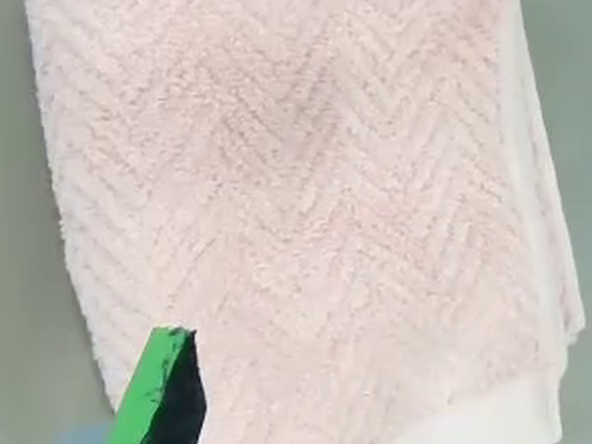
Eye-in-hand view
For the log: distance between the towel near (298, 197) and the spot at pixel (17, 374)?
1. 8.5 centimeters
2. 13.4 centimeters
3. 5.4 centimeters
2
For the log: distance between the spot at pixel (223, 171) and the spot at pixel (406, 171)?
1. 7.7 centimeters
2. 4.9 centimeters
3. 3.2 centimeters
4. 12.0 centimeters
1
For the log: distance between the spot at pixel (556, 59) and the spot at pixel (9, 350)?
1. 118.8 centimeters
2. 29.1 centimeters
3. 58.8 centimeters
2
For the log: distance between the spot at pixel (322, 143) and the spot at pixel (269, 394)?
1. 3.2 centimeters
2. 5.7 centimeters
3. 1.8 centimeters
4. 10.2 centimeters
4
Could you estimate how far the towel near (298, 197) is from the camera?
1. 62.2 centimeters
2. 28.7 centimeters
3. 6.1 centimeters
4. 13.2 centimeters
2
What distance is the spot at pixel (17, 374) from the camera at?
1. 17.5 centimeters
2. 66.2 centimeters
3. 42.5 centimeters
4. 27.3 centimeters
4
